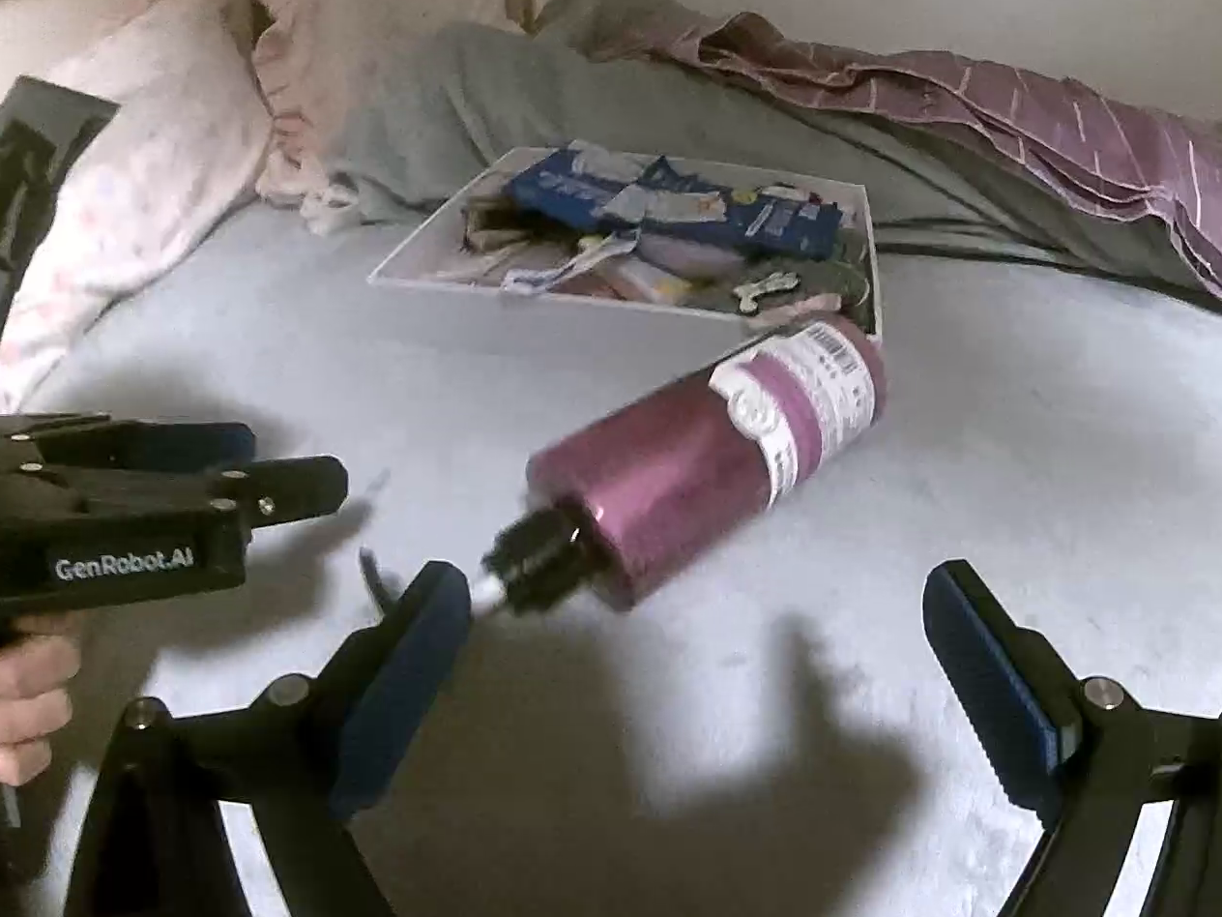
Test: the bottle width greater than 6.5 cm? Yes or no? No.
What's the distance to the bottle from the camera position? (in cm) Round it. Just the number. 17
